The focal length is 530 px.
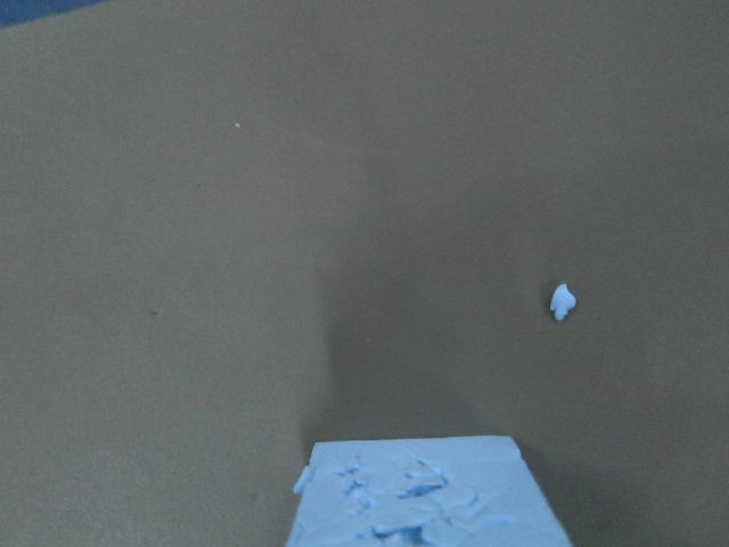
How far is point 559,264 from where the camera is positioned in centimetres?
16.4

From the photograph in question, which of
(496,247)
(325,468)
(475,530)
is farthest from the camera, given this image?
(496,247)

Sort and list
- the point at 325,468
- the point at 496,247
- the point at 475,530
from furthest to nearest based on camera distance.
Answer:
the point at 496,247, the point at 325,468, the point at 475,530

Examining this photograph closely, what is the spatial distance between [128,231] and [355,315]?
0.253 feet

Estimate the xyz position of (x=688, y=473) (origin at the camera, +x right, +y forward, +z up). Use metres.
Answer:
(0.104, 0.170, -0.063)

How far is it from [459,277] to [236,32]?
0.332ft

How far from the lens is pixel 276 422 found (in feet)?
0.570

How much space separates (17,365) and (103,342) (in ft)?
0.101

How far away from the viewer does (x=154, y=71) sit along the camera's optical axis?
0.163 metres

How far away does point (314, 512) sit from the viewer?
4.74 inches

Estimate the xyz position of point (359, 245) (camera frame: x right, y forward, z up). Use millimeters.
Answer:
(-2, 166, 10)

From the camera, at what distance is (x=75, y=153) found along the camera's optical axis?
0.546 feet

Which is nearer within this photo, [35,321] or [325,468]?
[325,468]

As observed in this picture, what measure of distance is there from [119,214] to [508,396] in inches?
5.38

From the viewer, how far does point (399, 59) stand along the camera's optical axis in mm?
160

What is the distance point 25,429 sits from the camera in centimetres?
17.7

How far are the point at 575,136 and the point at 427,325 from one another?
0.073 metres

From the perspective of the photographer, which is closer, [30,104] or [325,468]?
[325,468]

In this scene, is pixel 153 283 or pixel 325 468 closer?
pixel 325 468

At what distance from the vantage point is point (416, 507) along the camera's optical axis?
4.75 inches

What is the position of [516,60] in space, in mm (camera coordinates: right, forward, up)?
(45, 158, 64)

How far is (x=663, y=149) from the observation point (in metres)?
0.159

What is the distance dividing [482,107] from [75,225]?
0.133 meters
